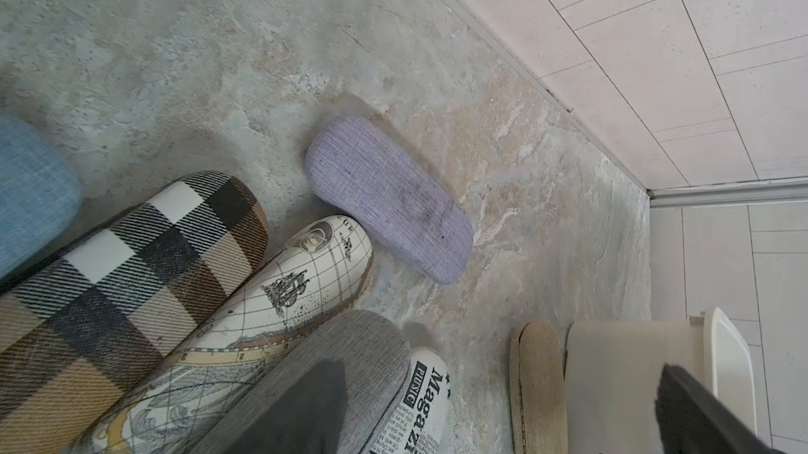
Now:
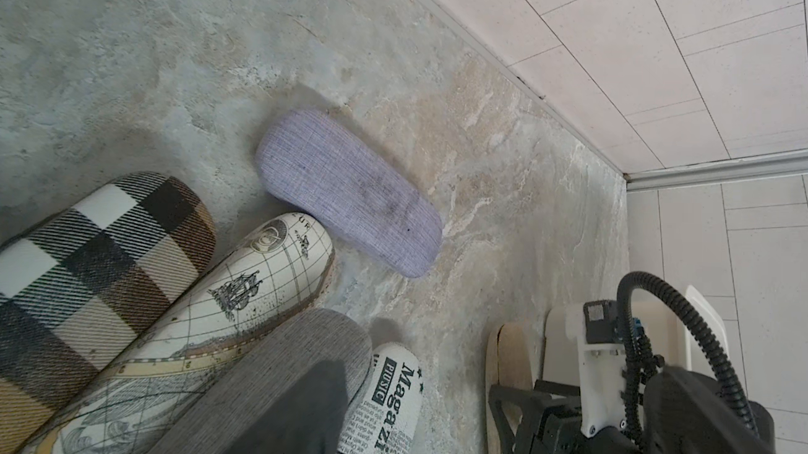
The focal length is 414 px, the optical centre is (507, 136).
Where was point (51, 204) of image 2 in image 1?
[125, 197]
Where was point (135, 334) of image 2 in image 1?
[195, 324]
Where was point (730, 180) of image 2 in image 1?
[757, 202]
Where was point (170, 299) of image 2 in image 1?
[227, 293]
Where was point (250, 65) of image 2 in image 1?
[302, 72]
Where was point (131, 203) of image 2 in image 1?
[198, 200]
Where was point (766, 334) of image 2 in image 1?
[791, 362]
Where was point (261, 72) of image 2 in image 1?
[311, 79]
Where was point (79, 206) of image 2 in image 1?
[153, 201]
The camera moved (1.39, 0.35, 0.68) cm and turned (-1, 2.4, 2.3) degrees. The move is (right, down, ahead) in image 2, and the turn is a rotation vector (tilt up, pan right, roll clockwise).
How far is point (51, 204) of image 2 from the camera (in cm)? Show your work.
In image 1: (125, 197)
Lens distortion: small
Corrected for the turn = (125, 197) rotated by (1, -2.4, -2.3) degrees = (96, 208)
Disparity in x = 96 - 51 = 45 px
Pixels from centre = 96 - 507 = -411 px
Depth = (focal length * move right - pixels from centre * move ahead) / disparity = (414 * 1.39 - (-411) * 0.68) / 45 = (575.46 - (-279.48)) / 45 = 854.94 / 45 = 19.0 cm
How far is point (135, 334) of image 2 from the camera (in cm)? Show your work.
In image 1: (195, 324)
Lens distortion: small, but non-square pixels can throw off triangulation
Depth ~ 18.7 cm
